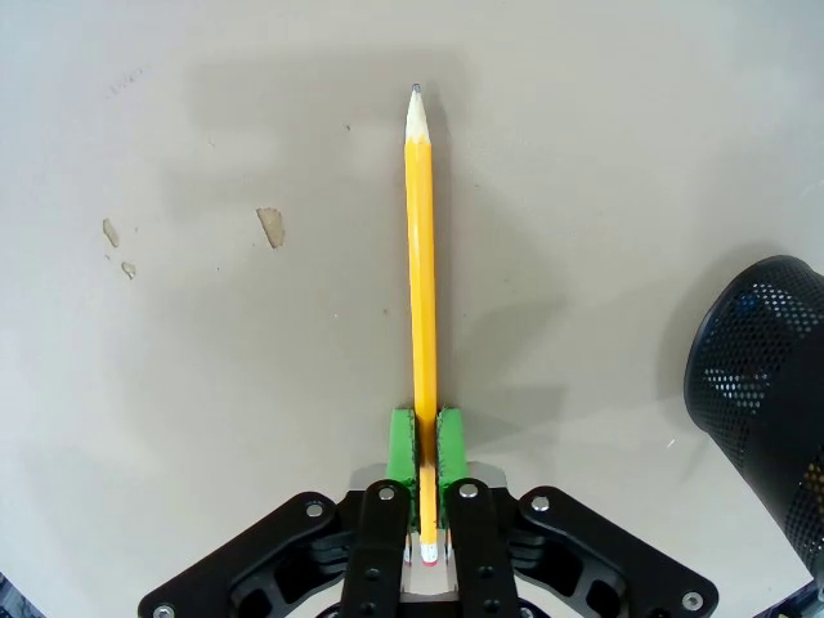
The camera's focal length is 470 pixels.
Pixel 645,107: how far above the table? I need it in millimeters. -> about 0 millimetres
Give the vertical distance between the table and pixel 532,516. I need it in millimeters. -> about 63 millimetres
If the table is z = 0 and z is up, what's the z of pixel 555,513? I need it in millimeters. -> about 63 millimetres
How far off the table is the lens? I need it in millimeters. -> about 133 millimetres
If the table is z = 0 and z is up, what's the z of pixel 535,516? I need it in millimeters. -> about 63 millimetres
